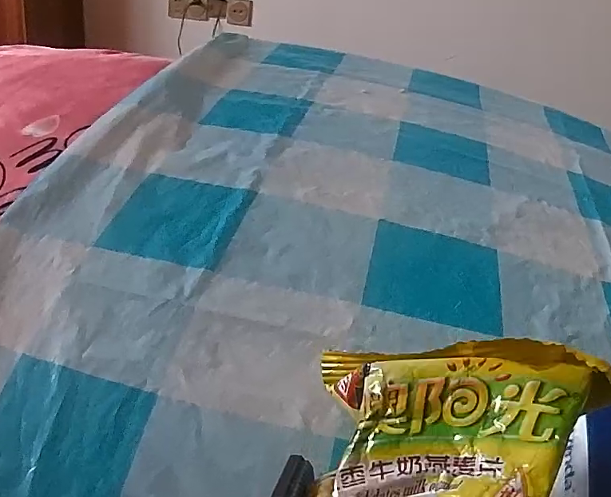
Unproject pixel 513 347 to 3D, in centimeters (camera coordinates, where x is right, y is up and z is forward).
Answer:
(4.7, -2.2, 10.3)

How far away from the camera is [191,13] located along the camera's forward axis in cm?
156.3

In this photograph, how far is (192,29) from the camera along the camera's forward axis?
1.597 metres

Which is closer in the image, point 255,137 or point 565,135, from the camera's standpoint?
point 255,137

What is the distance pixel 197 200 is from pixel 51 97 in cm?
48.0

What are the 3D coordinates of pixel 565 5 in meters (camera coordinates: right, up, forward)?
(0.642, 0.697, 1.079)

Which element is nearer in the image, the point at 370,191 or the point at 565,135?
the point at 370,191

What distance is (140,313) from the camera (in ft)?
0.550

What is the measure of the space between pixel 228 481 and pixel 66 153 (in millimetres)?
195

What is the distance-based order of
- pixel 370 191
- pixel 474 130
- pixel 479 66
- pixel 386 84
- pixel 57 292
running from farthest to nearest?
pixel 479 66 > pixel 386 84 > pixel 474 130 > pixel 370 191 > pixel 57 292

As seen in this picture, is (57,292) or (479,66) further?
(479,66)

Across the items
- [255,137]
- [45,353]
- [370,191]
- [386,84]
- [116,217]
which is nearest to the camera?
[45,353]

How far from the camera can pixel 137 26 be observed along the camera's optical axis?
167.2 cm

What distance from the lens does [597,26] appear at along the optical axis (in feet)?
3.507

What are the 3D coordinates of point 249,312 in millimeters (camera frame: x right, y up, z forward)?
(-20, -22, 173)

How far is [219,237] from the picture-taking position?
20.1 cm

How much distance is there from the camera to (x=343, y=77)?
1.140ft

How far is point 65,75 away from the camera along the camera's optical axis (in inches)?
23.86

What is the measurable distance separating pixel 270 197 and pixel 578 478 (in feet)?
0.559

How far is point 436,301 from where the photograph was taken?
7.27 inches

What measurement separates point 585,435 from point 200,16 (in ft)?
5.734

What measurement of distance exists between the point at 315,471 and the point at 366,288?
0.253 ft

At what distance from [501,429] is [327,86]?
0.285 meters
